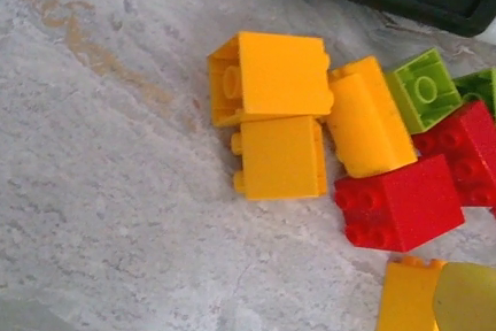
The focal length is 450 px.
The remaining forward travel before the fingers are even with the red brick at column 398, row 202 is 8 centimetres.
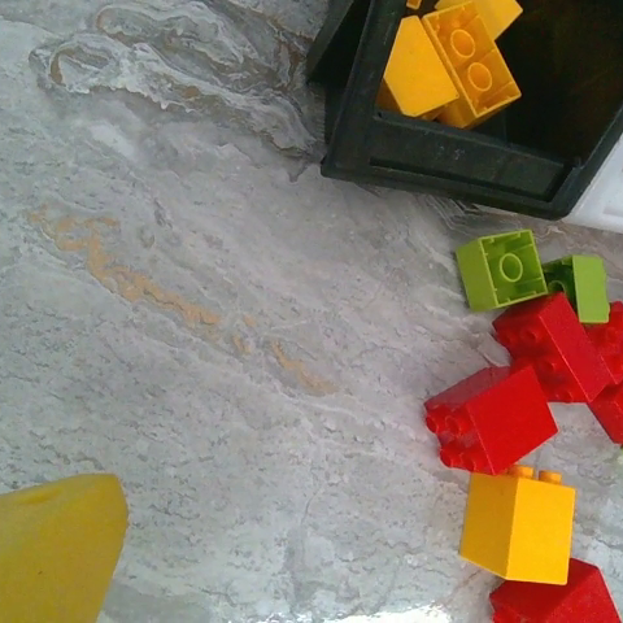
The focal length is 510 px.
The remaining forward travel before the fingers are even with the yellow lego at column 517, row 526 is 8 centimetres.
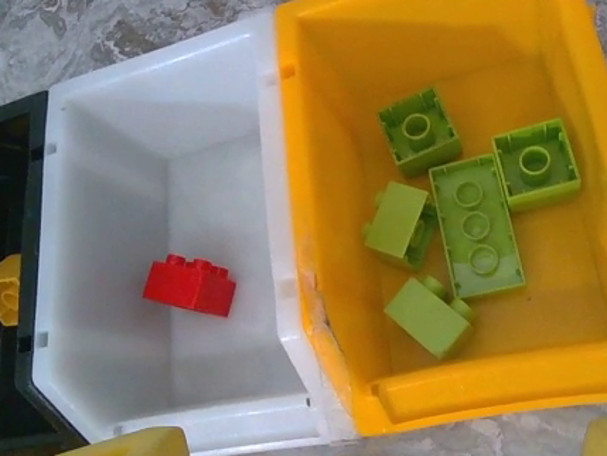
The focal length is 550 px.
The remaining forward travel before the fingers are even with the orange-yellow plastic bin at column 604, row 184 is 11 centimetres.
